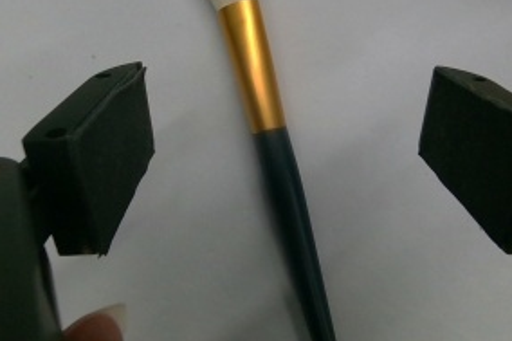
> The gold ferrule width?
1.3 centimeters
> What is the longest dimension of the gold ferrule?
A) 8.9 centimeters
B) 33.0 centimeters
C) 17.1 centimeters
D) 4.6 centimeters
D)
